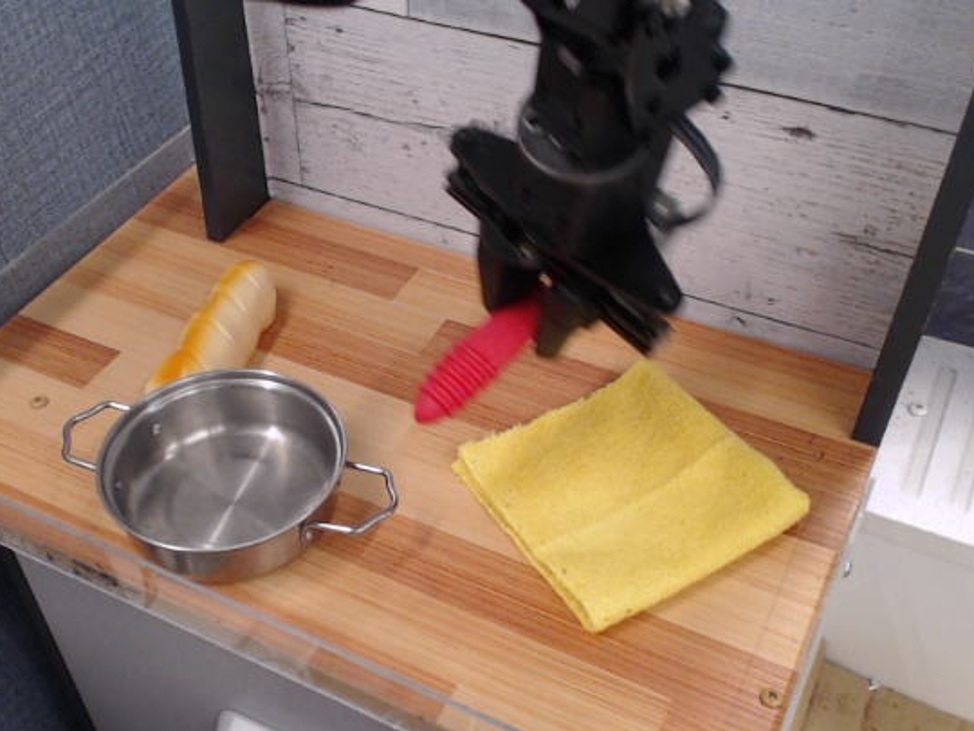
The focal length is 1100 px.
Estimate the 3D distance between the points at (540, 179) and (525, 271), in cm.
7.4
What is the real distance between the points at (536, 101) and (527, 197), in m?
0.040
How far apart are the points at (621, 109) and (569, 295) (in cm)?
8.1
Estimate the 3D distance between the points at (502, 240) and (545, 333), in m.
0.039
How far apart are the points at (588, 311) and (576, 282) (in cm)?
1.3
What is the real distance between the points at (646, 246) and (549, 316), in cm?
4.4
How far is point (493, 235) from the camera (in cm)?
38.8
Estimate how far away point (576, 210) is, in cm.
34.5
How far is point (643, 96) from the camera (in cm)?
29.3
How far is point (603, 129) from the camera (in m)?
0.311
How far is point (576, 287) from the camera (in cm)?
37.7
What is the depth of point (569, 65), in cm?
30.3
